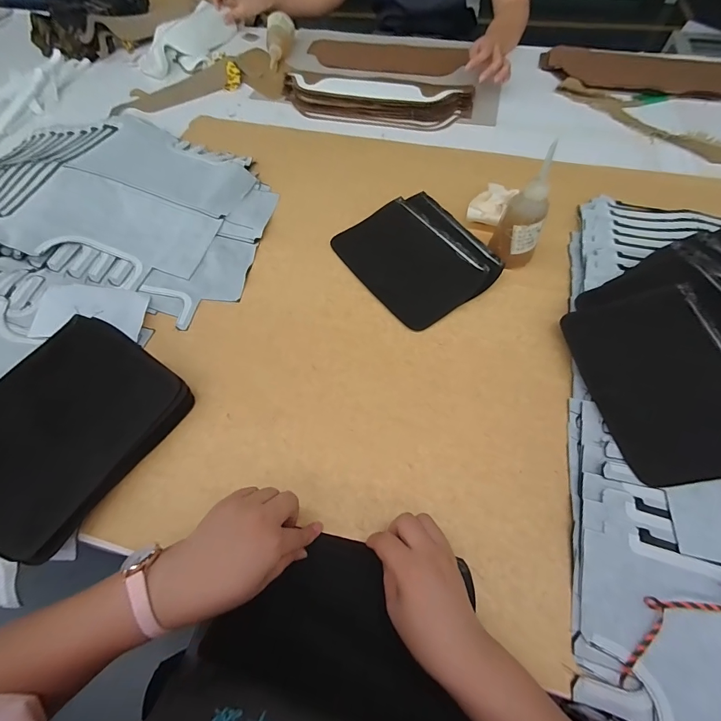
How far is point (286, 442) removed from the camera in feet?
1.418

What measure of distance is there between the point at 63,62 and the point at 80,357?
3.250ft

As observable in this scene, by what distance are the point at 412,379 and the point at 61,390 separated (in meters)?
0.393

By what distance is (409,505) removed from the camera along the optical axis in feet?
1.268

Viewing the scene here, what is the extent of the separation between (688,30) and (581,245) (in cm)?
120.6

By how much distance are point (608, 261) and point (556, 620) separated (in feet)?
1.537

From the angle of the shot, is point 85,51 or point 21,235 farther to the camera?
point 85,51

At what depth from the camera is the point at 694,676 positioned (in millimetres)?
295

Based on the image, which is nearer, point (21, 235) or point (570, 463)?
point (570, 463)

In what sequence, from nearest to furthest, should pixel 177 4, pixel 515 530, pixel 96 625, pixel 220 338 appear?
1. pixel 96 625
2. pixel 515 530
3. pixel 220 338
4. pixel 177 4

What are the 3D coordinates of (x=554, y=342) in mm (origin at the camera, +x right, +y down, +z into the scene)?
(259, -24, 483)

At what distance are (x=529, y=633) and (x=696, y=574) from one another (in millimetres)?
162

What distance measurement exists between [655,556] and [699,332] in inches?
10.00

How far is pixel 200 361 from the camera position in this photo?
0.479 m

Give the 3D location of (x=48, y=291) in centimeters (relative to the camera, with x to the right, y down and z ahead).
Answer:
(-43.6, -9.7, 50.5)

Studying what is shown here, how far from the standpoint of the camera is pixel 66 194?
1.828ft

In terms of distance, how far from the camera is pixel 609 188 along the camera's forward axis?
0.630 meters

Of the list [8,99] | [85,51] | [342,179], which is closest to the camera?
[342,179]

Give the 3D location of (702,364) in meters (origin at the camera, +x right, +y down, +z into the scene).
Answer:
(0.373, 0.005, 0.393)

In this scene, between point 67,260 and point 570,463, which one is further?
point 67,260

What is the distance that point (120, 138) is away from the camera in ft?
2.143

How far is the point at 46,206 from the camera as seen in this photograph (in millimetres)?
547

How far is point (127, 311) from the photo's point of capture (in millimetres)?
508
